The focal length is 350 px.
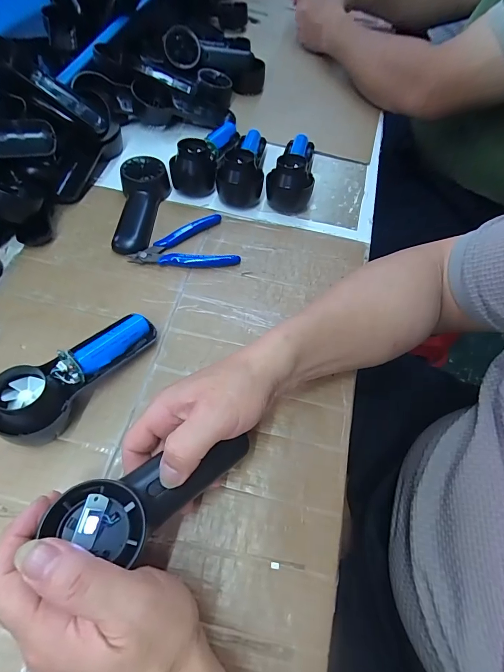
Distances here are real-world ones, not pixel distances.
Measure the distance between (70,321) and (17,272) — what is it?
0.095 metres

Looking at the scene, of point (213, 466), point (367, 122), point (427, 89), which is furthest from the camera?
point (367, 122)

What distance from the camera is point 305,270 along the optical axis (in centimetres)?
41.9

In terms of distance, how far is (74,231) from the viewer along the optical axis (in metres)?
0.427

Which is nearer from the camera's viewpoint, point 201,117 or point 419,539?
point 419,539

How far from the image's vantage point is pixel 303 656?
0.802ft

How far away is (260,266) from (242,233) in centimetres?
5.9

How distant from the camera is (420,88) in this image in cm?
50.4

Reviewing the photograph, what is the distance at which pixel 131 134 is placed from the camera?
1.704 ft

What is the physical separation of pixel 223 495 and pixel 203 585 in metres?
0.063

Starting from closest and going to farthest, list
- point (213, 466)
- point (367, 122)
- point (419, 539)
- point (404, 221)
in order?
point (213, 466)
point (419, 539)
point (367, 122)
point (404, 221)

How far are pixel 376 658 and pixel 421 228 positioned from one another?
69.3cm

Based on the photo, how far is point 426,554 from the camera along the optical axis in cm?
28.9

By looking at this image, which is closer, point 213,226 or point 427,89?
point 213,226

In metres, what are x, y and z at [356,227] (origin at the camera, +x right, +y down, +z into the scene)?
(0.137, -0.143, 0.462)

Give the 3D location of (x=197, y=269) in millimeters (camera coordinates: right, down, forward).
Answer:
(-63, -78, 408)

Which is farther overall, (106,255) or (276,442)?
(106,255)

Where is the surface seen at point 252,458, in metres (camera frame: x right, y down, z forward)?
(0.001, 0.107, 0.309)

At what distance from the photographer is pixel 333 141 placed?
0.671 meters

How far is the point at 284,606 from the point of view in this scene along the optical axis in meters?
0.258

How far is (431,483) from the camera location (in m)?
0.314

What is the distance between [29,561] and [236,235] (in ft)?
1.212

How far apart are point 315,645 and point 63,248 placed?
17.59 inches
